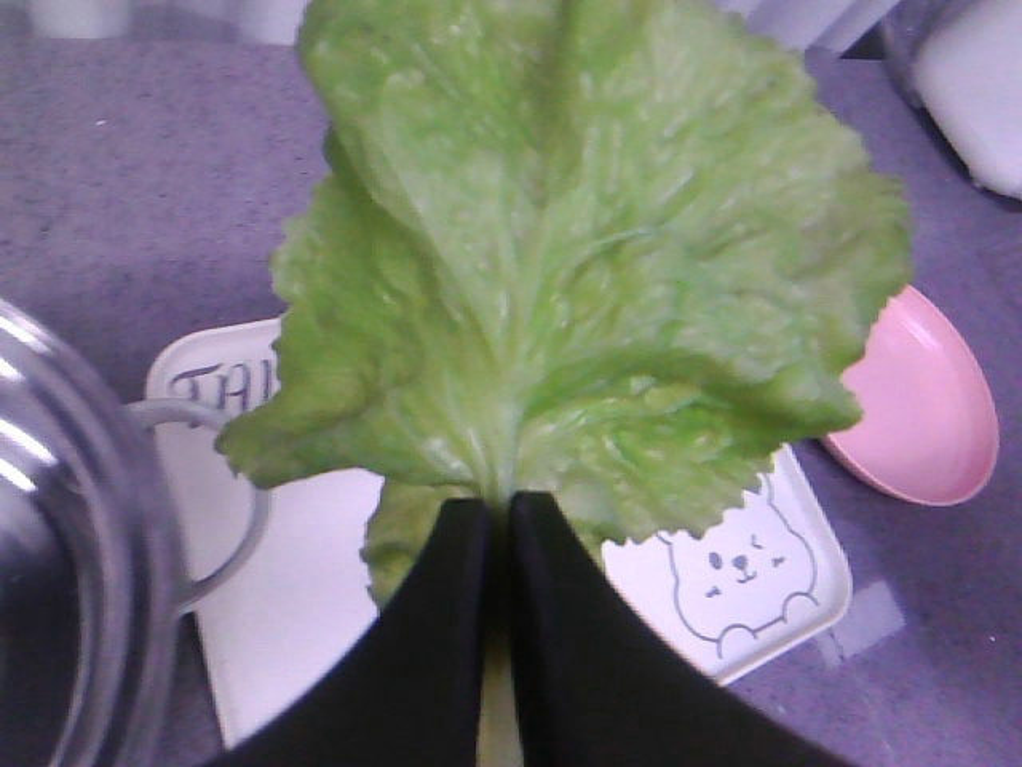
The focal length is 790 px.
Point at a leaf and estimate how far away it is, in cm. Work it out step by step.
Location: (591, 240)
Endpoints: (288, 305), (885, 305)
Size in pixels = 885 - 288 = 597 px
Real size: about 10.0 cm
Distance = focal length * real size / size in pixels = 790 * 10.0 / 597 = 13.2 cm
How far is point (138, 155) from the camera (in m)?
0.454
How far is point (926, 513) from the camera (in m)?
0.580
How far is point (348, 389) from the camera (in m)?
0.131
